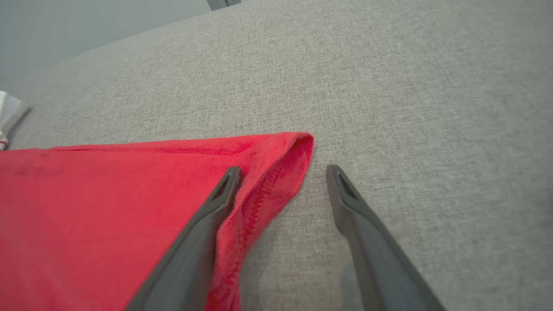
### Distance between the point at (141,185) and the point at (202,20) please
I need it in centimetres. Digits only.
20.4

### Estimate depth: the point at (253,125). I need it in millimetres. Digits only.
130

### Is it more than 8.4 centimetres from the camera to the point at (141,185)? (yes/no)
Yes

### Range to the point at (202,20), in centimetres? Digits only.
23.5

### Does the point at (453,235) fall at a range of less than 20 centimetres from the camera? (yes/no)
Yes

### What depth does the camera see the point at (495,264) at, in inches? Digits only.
3.0

